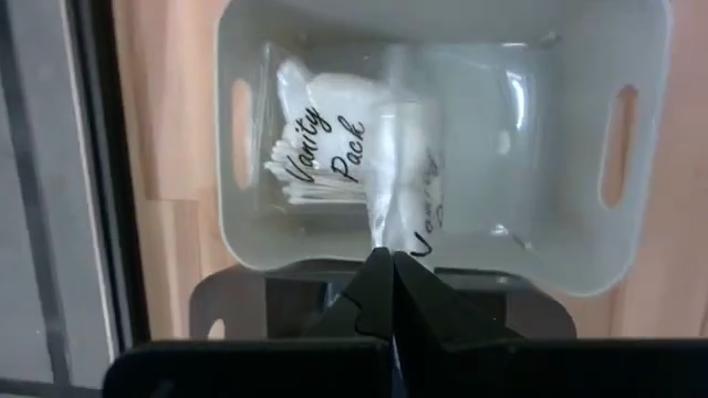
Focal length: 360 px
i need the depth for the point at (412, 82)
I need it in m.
Close to 0.241m.
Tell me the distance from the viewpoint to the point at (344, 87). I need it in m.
Its depth is about 0.197m.
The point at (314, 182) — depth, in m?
Close to 0.213m.
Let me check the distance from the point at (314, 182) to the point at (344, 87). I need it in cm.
Looks like 5.7cm.
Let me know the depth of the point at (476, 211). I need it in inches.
The point at (476, 211) sits about 9.9in away.
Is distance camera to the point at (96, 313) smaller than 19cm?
Nope
